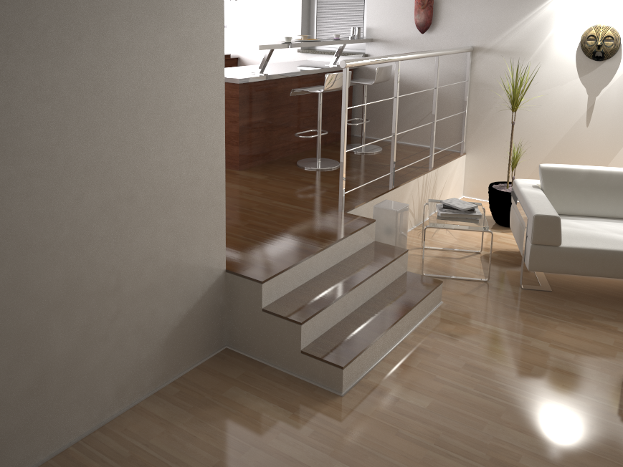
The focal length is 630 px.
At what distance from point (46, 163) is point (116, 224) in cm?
45

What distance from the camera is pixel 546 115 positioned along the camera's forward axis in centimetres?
560

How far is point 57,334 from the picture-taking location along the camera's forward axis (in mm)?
2635

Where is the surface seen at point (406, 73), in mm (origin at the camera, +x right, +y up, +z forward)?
(970, 1629, 6254)

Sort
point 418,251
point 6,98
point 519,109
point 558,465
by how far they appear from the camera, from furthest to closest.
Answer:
point 519,109, point 418,251, point 558,465, point 6,98

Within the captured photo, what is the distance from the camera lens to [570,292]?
14.1 ft

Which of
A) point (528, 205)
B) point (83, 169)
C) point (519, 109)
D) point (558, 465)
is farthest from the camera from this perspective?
point (519, 109)

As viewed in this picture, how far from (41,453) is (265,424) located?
926mm

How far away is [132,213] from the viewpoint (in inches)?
110

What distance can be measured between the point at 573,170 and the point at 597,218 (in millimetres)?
374

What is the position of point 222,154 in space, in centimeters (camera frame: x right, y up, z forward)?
(-46, 40, 320)

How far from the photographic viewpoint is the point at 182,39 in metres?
2.78

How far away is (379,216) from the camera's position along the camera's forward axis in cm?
443

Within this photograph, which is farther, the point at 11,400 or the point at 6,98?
the point at 11,400

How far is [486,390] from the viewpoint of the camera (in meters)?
3.26

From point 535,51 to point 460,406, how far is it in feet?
11.9

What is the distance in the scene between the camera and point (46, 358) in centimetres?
262

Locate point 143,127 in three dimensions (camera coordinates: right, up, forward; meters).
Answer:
(-0.74, 0.46, 2.72)

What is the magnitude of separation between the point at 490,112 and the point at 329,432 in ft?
12.9

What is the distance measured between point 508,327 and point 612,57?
2.78 m

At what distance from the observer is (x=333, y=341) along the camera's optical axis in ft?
11.1

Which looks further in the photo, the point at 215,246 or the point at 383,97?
the point at 383,97

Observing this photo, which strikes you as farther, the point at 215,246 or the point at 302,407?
the point at 215,246
